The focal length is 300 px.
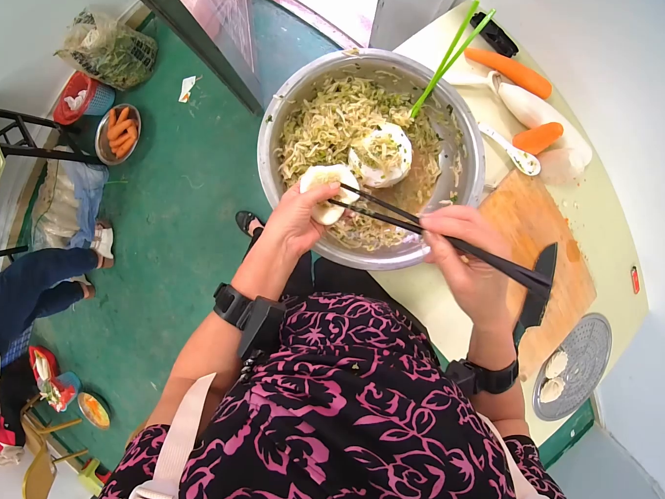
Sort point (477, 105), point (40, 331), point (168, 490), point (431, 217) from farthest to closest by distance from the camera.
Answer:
1. point (40, 331)
2. point (477, 105)
3. point (431, 217)
4. point (168, 490)

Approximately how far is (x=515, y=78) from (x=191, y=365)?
710mm

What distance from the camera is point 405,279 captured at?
20.12 inches

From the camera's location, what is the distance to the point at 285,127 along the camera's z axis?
1.398ft

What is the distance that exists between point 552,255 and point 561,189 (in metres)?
0.14

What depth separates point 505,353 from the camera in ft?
0.86

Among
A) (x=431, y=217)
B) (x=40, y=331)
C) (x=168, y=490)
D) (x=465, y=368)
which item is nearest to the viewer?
(x=168, y=490)

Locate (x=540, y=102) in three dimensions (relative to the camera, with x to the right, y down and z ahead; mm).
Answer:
(378, -266, 395)

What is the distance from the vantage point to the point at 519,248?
0.49 m

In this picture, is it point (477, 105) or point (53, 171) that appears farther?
point (53, 171)

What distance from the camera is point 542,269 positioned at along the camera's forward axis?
1.617 feet

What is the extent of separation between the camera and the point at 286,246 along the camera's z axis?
0.34m

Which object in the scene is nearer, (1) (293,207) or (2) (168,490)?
(2) (168,490)

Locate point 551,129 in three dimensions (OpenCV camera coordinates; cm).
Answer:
(36.7, -20.3, 37.1)

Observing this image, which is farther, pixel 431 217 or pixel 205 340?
pixel 205 340

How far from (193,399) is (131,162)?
1.35 m

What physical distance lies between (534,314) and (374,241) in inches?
14.68

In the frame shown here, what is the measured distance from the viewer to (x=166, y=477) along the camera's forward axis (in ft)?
0.44

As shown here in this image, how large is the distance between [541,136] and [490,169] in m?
0.12

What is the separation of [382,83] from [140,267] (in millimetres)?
1291

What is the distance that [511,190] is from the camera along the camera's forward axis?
477 millimetres

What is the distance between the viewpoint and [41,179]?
1.02 meters

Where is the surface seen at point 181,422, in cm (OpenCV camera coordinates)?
(-12.3, 14.3, 19.6)
